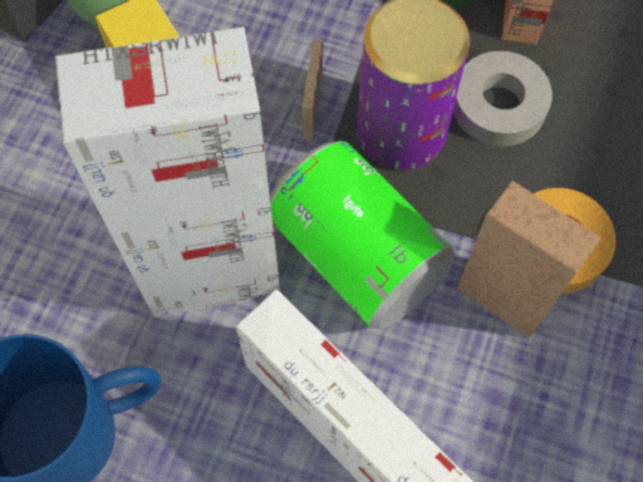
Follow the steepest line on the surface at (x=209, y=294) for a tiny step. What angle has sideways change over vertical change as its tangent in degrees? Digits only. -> 0
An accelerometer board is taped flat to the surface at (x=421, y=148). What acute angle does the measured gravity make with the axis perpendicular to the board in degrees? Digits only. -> 90
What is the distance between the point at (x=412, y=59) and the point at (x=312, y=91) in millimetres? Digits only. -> 103
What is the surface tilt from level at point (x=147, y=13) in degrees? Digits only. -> 0
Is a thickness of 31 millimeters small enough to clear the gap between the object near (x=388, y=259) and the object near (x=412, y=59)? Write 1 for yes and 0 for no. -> 0
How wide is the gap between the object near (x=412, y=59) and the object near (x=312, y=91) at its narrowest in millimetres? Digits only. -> 31
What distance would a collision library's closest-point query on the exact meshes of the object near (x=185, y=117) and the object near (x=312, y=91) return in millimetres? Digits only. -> 80
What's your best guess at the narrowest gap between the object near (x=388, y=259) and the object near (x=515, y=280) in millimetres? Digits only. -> 8
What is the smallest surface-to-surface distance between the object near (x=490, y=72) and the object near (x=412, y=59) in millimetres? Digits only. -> 10
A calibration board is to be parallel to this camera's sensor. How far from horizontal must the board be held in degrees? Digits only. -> 23
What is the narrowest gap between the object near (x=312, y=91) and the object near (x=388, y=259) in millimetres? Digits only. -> 35
